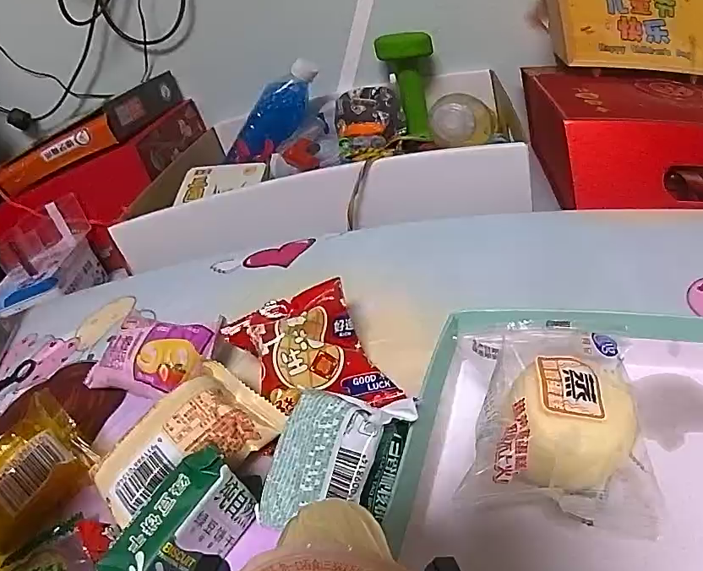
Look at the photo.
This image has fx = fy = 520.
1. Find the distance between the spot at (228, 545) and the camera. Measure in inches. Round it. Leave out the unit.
8
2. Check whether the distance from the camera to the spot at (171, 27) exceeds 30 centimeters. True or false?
true
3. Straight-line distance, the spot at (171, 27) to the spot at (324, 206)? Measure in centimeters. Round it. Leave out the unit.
46
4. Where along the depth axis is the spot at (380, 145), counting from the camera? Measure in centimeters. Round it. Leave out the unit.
62
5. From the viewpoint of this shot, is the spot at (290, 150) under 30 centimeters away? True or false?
false
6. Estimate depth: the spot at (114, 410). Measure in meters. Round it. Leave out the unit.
0.31
